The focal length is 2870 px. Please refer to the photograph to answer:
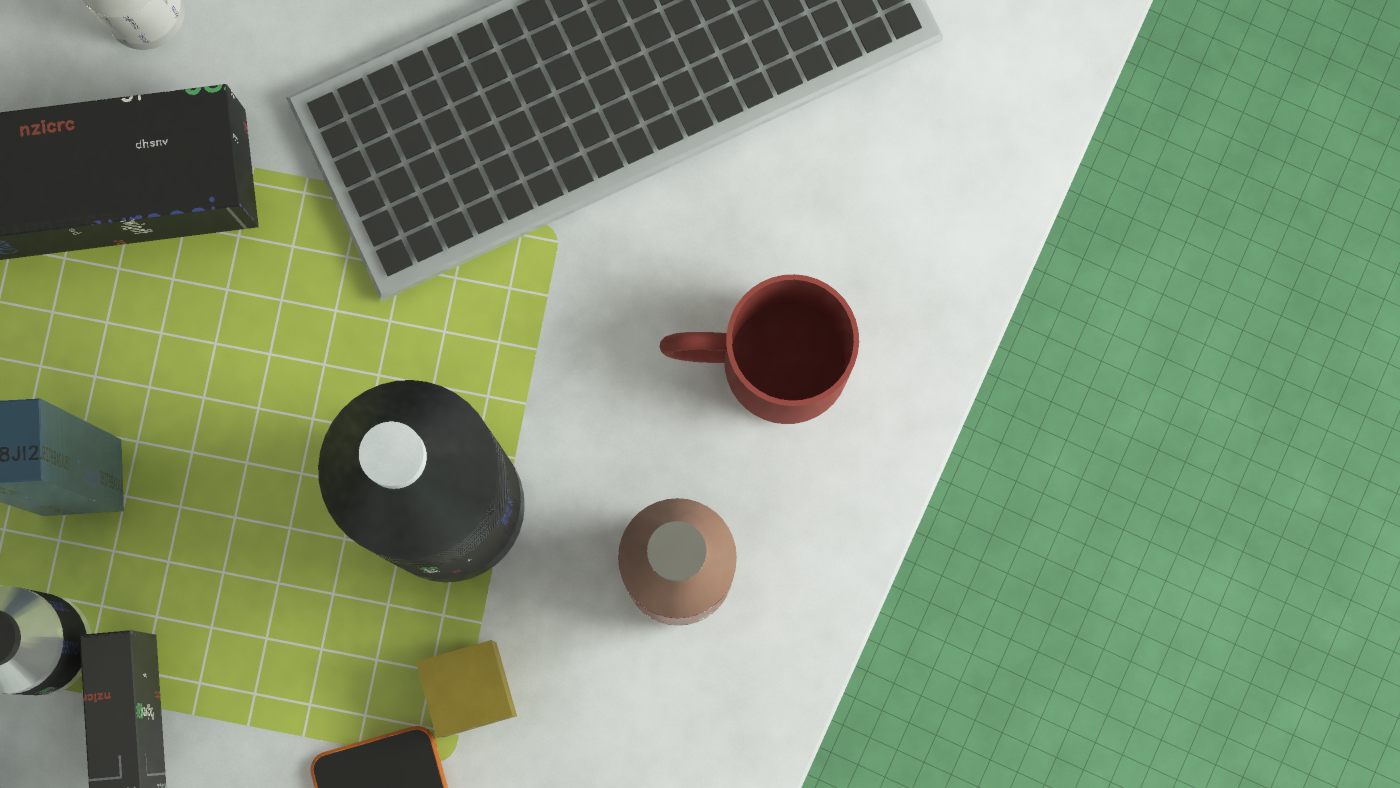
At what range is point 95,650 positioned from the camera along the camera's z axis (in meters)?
1.556

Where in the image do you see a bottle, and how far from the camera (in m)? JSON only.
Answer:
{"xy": [677, 561], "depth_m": 1.451}

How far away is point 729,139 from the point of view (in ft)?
5.455

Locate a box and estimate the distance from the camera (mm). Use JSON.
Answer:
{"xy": [57, 461], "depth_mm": 1471}

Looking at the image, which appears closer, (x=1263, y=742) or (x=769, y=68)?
(x=769, y=68)

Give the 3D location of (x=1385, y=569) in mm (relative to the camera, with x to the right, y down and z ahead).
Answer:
(554, 142, 2324)

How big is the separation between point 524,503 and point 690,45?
0.280m

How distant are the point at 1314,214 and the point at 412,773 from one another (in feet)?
3.480

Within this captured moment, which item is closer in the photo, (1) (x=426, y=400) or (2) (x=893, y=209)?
(1) (x=426, y=400)

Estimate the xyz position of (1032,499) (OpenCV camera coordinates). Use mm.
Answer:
(270, 86, 2330)

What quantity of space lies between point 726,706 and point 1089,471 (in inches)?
30.51

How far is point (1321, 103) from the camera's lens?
236.9 centimetres

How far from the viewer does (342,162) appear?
1646 millimetres

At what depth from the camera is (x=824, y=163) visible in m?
1.664

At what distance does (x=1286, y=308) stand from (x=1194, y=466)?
0.151 meters

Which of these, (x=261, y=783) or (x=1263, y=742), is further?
(x=1263, y=742)

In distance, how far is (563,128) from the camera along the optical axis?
1.649 metres

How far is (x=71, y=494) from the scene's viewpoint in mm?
1517

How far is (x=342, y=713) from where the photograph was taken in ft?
5.337
